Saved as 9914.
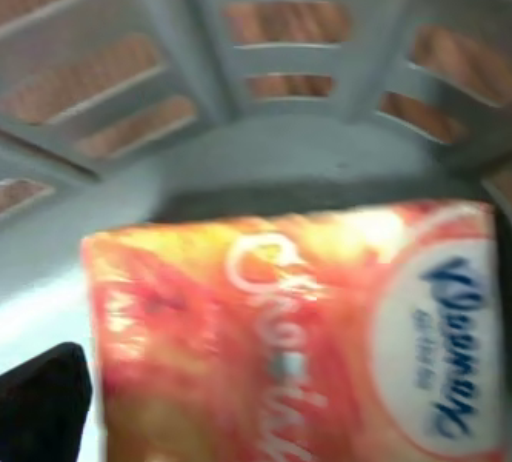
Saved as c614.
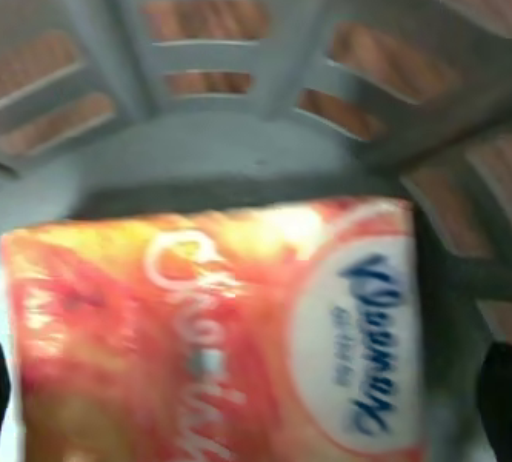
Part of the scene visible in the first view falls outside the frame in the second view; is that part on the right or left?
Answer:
Left
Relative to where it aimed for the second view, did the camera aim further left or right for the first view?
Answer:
Left
